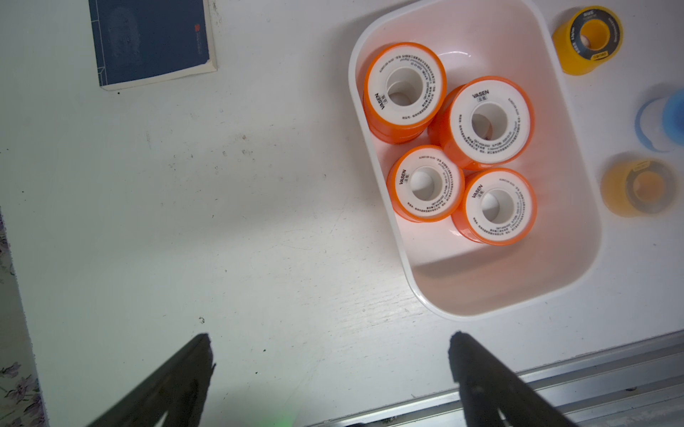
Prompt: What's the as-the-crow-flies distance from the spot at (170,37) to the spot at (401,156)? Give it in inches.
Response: 11 in

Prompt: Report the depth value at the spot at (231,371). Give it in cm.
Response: 26 cm

